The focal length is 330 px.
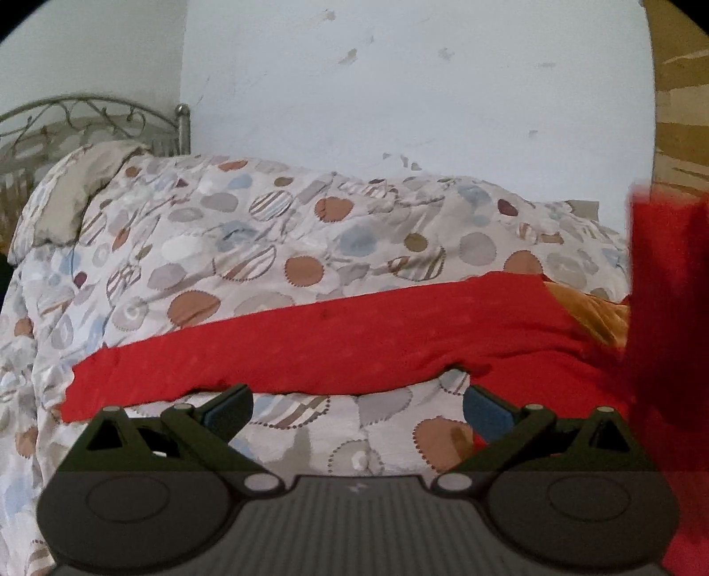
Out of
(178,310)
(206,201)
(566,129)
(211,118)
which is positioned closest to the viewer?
(178,310)

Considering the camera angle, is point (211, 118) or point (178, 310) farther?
point (211, 118)

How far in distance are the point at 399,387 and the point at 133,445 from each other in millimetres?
224

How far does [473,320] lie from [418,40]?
129.4cm

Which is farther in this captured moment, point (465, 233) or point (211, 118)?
point (211, 118)

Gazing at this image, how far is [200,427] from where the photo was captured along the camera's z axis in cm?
8.1

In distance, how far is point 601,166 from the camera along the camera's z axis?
3.261ft

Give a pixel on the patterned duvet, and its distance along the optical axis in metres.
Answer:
(248, 248), 0.434 metres

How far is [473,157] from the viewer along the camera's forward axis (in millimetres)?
1169

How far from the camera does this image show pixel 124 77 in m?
0.93

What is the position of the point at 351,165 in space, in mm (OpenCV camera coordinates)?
(-32, -613, 1326)

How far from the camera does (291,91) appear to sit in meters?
1.23

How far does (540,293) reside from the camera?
13.23 inches

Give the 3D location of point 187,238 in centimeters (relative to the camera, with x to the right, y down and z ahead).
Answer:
(-24.3, -9.8, 41.5)

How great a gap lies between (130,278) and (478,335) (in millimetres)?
432

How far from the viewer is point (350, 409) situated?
9.63 inches

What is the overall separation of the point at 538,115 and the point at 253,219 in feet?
3.91

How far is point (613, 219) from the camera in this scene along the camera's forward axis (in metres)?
1.07
